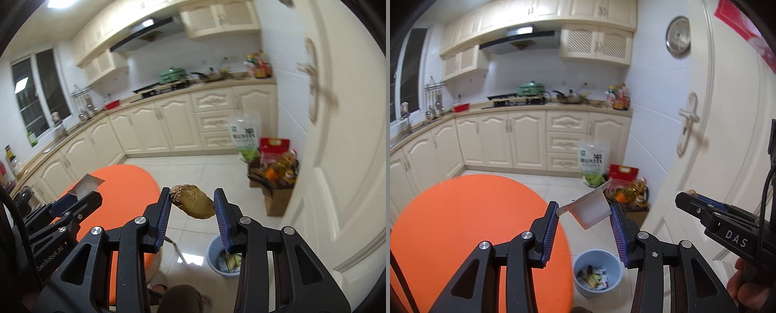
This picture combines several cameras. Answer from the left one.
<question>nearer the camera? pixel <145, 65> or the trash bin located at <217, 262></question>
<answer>The trash bin located at <217, 262></answer>
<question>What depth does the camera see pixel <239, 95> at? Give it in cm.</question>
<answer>124.7 cm</answer>
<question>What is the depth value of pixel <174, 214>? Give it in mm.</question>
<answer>1176 mm</answer>
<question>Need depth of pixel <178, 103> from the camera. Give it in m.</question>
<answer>1.458 m</answer>
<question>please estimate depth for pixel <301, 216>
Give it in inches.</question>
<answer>17.5 in</answer>
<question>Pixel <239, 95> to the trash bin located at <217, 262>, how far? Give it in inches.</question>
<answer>52.5 in</answer>
